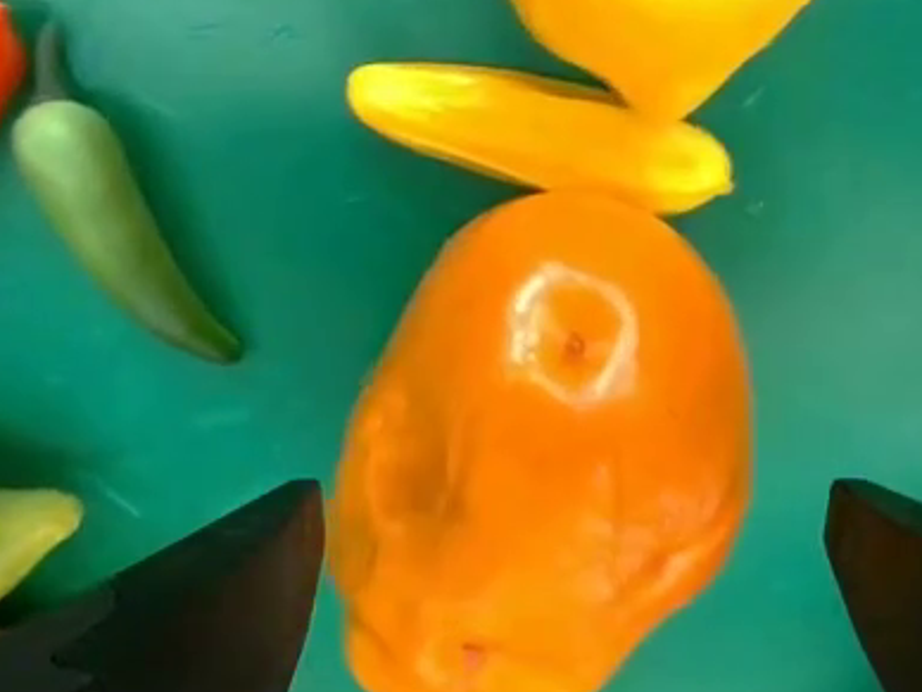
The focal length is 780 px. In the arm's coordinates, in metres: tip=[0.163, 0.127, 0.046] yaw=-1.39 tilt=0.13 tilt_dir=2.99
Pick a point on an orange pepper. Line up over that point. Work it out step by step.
Orange pepper: pixel (545, 453)
Spot straight below the gripper: (595, 520)
Offset right in the picture: about -0.007 m
Offset up in the picture: about 0.011 m
Picture right, in the arm's axes = (cos(yaw), sin(yaw)) = (cos(-1.39), sin(-1.39)) = (0.180, -0.984)
Picture up, in the arm's axes = (-sin(yaw), cos(yaw)) = (0.984, 0.180)
Move = offset right * picture right + offset up * picture up = -0.007 * (0.180, -0.984) + 0.011 * (0.984, 0.180) = (0.010, 0.009) m
Goal = tip + move = (0.163, 0.127) + (0.010, 0.009) = (0.173, 0.136) m
Distance to move = sqrt(0.010^2 + 0.009^2) = 0.013 m
Lined up to begin with (within 0.02 m)? 0.013 < 0.02, so yes
